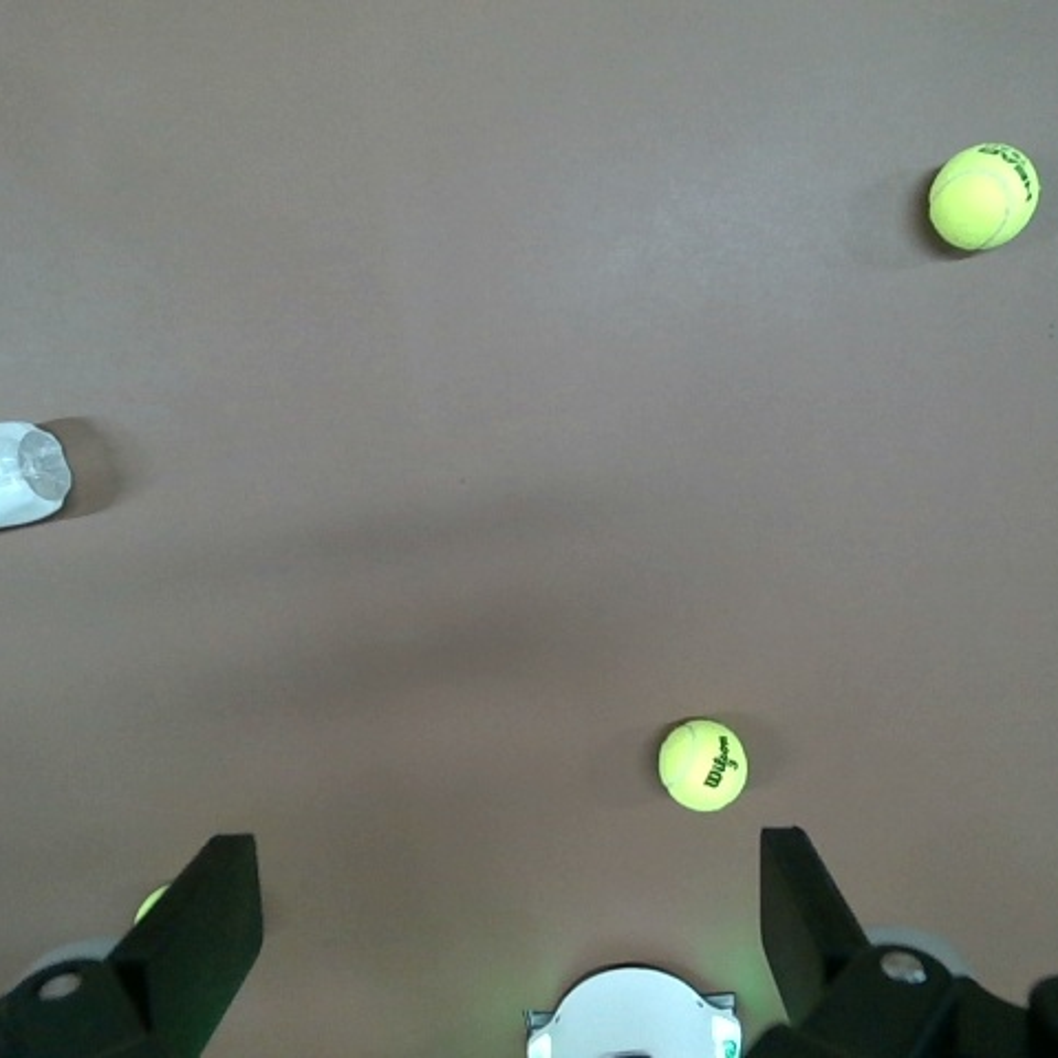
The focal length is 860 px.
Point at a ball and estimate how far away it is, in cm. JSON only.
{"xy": [986, 192], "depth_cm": 55.1}
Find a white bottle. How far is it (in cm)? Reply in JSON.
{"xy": [1, 474], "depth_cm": 59.6}
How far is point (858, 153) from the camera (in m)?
0.599
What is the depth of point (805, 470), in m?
0.650
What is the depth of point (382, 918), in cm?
74.8
